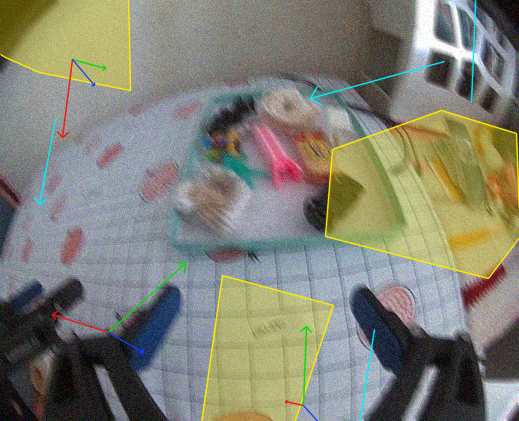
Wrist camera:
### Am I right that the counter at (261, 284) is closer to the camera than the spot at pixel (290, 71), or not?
Yes.

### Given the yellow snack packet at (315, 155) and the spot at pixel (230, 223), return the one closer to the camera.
The spot at pixel (230, 223).

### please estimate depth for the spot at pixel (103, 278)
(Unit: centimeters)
Approx. 19.6 cm.

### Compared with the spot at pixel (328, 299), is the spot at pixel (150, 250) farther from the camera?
Yes.

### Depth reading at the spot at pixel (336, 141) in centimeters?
Approx. 24.1 cm.

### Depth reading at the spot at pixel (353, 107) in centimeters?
Approx. 32.8 cm.

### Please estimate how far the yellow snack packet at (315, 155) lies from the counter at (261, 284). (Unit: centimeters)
Approx. 15.1 cm.

